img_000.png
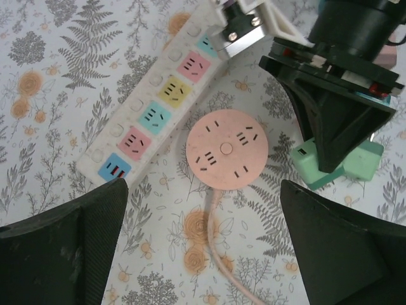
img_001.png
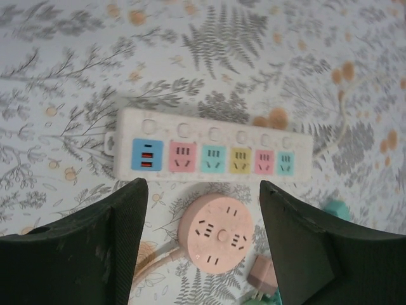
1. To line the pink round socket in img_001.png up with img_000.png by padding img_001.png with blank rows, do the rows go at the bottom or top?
Bottom
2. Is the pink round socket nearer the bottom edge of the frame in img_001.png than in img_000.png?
Yes
